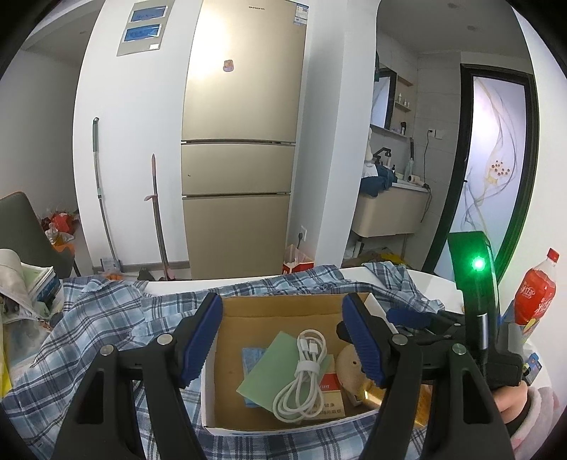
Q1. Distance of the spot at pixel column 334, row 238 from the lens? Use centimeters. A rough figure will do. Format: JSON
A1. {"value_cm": 142}

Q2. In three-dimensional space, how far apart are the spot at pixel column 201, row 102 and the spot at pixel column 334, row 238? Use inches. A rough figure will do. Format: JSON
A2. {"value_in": 44}

